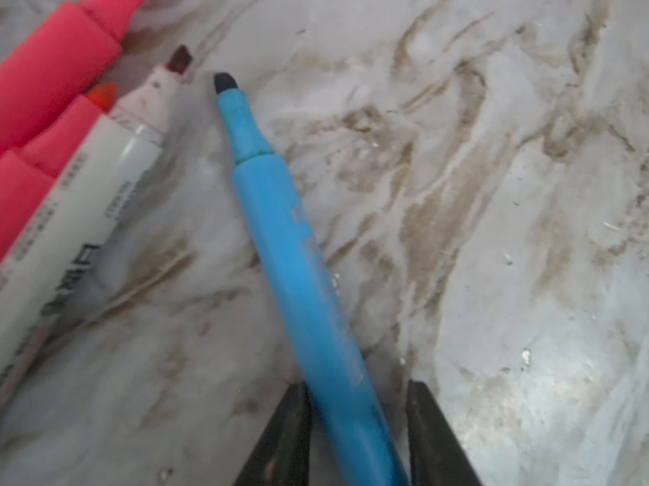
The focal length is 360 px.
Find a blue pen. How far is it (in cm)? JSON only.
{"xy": [295, 269], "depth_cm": 8.7}
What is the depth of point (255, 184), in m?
0.09
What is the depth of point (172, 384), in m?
0.09
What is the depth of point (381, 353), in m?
0.10
